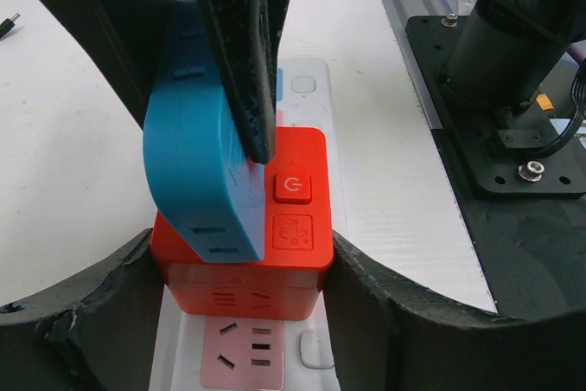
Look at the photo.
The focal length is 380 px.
If a photographer sorted just the white power strip and the red cube socket into near and far layers, would the white power strip go in the foreground or the background?
Answer: the background
Wiping the photo from its left edge toward its right edge, which gets reached sooner, the red cube socket or the blue plug?
Answer: the blue plug
Suppose a half-photo thumbnail must include the blue plug. Which half, right or left, should it show?
Answer: left
If I tell someone to run a cable straight from the camera to one object, which needs less cable, the red cube socket or the blue plug?
Answer: the blue plug
If an editor dragged the two together until they overlapped, respecting occlusion by depth, which of the blue plug or the white power strip would stay fully visible?
Answer: the blue plug
